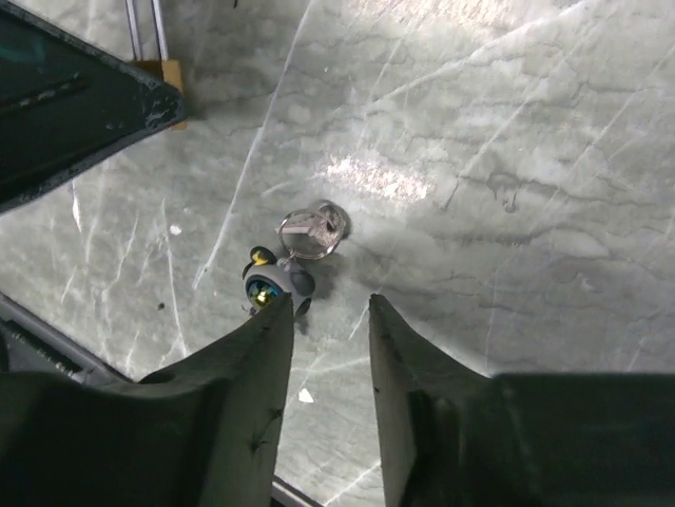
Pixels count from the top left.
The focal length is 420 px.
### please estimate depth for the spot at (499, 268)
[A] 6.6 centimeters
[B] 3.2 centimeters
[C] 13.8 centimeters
[C]

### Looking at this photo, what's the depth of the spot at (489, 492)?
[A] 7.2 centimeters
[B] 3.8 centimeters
[B]

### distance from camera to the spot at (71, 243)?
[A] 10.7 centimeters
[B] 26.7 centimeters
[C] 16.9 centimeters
[B]

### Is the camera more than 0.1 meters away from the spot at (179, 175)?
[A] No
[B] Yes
[B]

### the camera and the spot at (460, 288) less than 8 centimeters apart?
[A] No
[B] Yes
[A]

